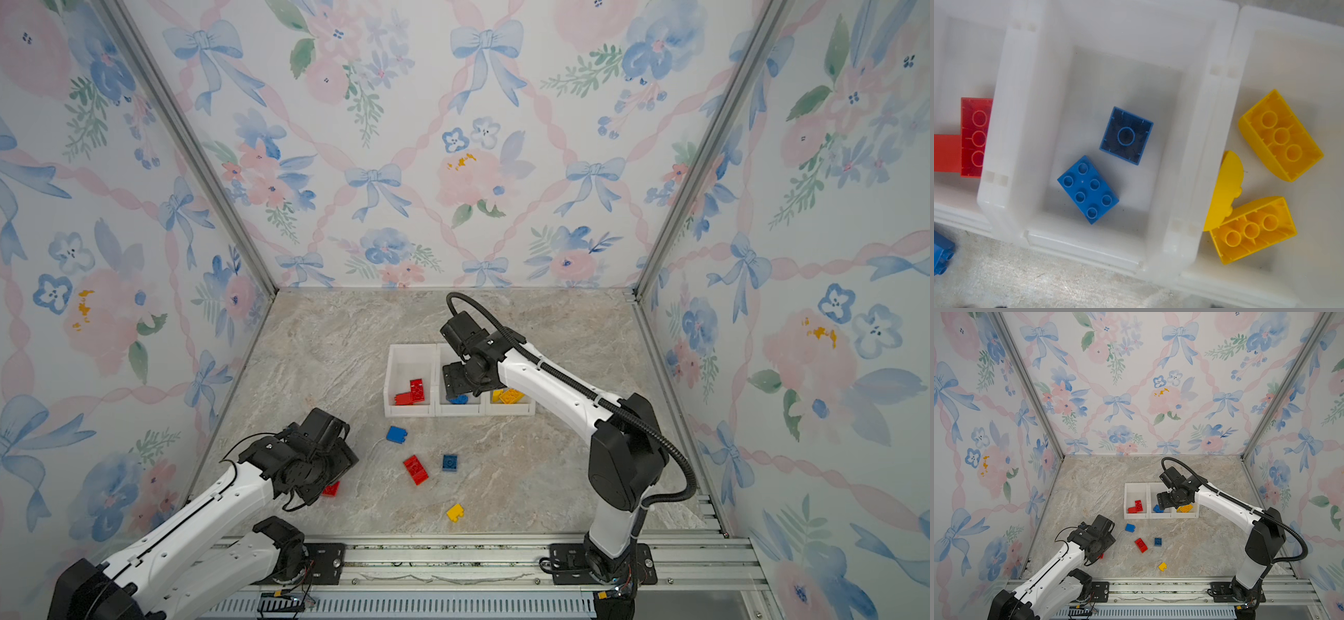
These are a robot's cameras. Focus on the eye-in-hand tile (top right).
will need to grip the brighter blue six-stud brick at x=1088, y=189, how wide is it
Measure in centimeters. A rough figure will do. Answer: My estimate is 3 centimeters.
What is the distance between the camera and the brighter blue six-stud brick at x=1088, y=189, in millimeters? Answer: It's 205 millimeters away.
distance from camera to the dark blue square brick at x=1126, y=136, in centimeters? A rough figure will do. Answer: Around 18 centimeters.
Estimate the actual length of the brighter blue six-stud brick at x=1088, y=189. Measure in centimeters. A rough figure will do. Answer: 5 centimeters.
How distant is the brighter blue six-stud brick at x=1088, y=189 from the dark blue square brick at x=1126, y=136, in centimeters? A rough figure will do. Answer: About 6 centimeters, straight-line.
